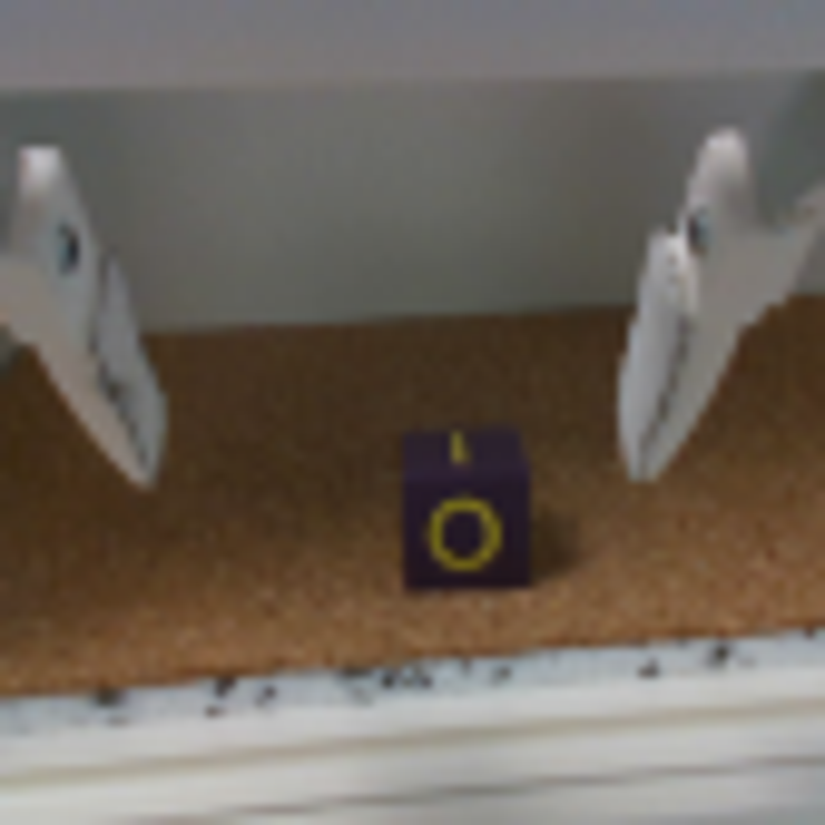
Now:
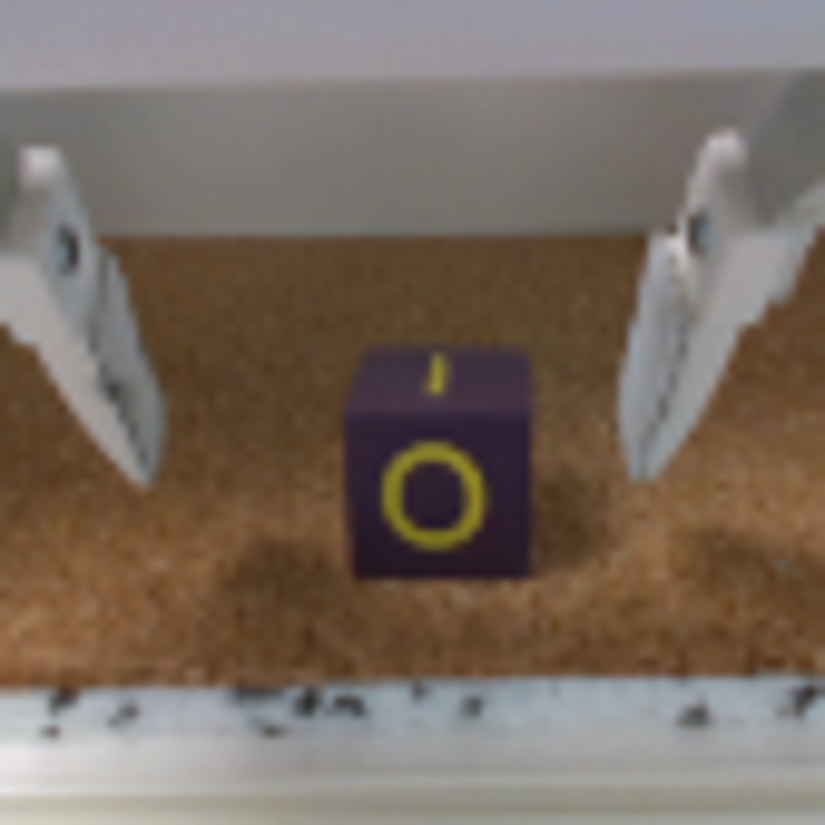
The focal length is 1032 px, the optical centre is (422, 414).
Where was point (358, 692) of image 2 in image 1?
[425, 668]
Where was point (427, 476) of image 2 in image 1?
[460, 520]
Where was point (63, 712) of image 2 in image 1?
[225, 694]
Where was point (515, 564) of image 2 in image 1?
[520, 577]
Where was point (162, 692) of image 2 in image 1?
[292, 676]
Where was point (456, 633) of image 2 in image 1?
[486, 625]
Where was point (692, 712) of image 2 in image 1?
[647, 668]
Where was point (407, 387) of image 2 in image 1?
[440, 458]
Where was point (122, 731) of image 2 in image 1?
[265, 705]
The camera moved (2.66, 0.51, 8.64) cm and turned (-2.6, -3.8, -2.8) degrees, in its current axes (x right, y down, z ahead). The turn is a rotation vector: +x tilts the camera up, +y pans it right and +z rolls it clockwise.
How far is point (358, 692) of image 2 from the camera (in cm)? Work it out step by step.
In image 1: (425, 668)
Lens distortion: small
Corrected for the turn = (425, 668) rotated by (2.6, 3.8, 2.8) degrees = (482, 621)
Disparity in x = 482 - 358 = 124 px
Pixels from centre = 482 - 422 = 60 px
Depth = (focal length * move right - pixels from centre * move ahead) / disparity = (1032 * 2.66 - 60 * 8.64) / 124 = (2745.12 - 518.4) / 124 = 2226.72 / 124 = 18.0 cm
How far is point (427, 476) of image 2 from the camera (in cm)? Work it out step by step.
In image 1: (460, 520)
Lens distortion: small
Corrected for the turn = (460, 520) rotated by (2.6, 3.8, 2.8) degrees = (524, 477)
Disparity in x = 524 - 427 = 97 px
Pixels from centre = 524 - 422 = 102 px
Depth = (focal length * move right - pixels from centre * move ahead) / disparity = (1032 * 2.66 - 102 * 8.64) / 97 = (2745.12 - 881.28) / 97 = 1863.84 / 97 = 19.2 cm
